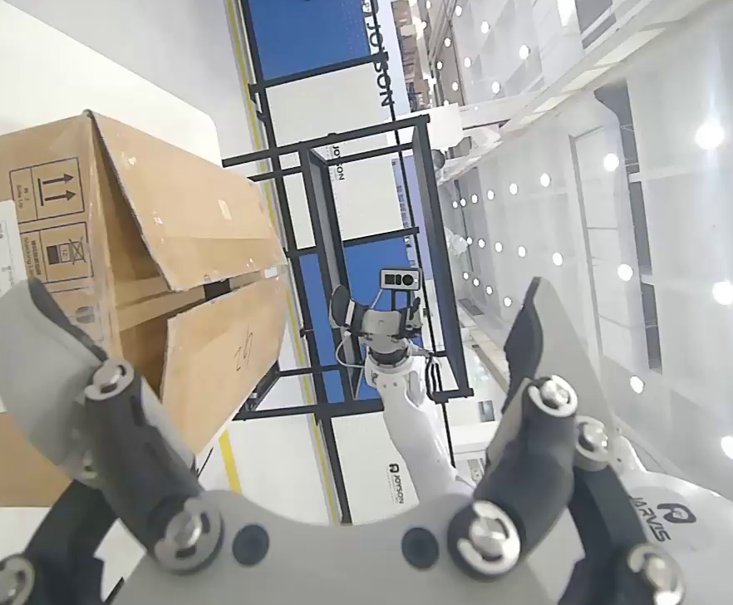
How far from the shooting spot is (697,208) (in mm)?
4154

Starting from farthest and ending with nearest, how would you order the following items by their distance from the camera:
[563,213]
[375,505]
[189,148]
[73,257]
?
[563,213]
[375,505]
[189,148]
[73,257]

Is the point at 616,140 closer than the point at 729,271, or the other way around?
the point at 729,271

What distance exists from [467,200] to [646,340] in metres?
3.324

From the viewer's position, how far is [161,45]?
5.741ft

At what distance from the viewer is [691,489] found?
1.523ft

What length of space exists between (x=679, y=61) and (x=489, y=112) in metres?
2.192

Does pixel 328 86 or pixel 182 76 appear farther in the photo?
pixel 328 86

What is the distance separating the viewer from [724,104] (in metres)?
3.639

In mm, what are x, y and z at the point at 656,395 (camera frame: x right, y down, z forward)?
(3500, 1127, 5026)

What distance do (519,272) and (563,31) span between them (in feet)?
12.000

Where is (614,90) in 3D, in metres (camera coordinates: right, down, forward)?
(3.011, -2.553, 4.674)

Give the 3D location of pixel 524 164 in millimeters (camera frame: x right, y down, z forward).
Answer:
(2504, -2166, 6250)

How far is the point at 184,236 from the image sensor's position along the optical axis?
269 millimetres

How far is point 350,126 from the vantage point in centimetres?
304.1

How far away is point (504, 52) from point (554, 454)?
6751mm

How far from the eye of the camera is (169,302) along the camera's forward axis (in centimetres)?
27.7

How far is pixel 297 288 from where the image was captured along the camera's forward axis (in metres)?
3.418

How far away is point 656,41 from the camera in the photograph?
159.63 inches

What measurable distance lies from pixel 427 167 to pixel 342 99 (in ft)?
7.560

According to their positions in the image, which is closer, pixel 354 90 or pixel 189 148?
pixel 189 148

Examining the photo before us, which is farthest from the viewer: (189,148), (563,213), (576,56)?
(563,213)

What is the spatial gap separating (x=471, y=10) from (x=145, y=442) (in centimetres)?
699.5
